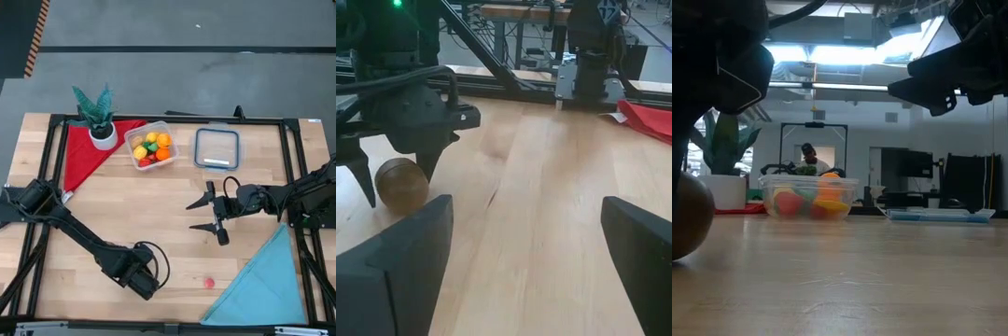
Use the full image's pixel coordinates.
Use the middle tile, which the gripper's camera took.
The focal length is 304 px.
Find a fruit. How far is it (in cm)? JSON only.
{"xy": [401, 183], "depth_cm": 30.1}
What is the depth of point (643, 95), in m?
0.566
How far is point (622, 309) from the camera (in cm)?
24.1
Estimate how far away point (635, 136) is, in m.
0.476
